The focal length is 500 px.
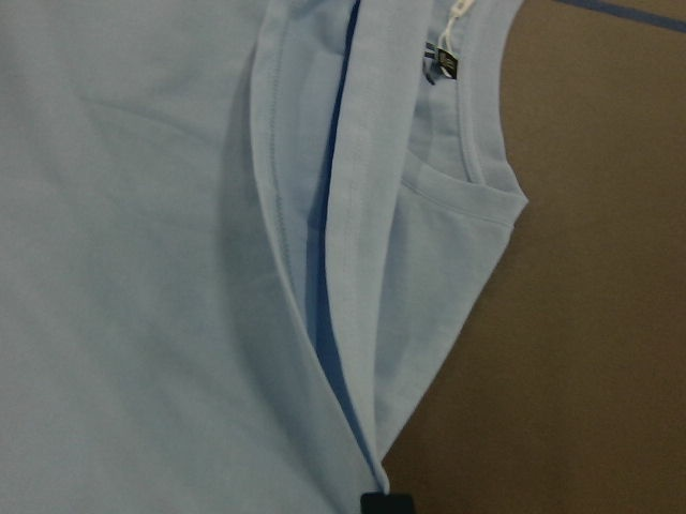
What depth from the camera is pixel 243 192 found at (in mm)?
246

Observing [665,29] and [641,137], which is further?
[665,29]

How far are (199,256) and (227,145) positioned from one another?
0.205 feet

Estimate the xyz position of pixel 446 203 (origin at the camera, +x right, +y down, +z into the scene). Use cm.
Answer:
(5.2, -2.6, 25.3)

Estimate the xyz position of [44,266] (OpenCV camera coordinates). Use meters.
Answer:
(-0.136, 0.005, 0.224)

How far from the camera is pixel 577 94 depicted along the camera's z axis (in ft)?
0.945

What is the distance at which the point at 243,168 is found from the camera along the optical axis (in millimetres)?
250

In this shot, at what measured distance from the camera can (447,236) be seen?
0.807ft

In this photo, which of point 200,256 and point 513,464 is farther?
point 200,256

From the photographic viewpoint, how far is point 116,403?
205 millimetres

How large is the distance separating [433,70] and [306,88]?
0.074 m

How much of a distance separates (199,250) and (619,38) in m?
0.284

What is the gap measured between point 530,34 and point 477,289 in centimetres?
17.3

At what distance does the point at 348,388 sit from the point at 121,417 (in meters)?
0.096

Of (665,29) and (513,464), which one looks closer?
(513,464)

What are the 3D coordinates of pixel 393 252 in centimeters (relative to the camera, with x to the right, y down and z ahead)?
(2.4, -0.2, 24.1)

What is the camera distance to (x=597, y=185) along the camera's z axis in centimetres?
26.6

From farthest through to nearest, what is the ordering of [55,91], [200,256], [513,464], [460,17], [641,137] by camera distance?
[460,17] > [641,137] > [55,91] > [200,256] > [513,464]

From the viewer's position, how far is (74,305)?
21.9cm

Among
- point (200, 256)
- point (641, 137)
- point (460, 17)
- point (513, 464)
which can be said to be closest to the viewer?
point (513, 464)

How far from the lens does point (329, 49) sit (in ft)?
0.927

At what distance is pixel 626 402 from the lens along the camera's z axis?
0.734 feet

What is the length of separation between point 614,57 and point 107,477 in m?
0.348
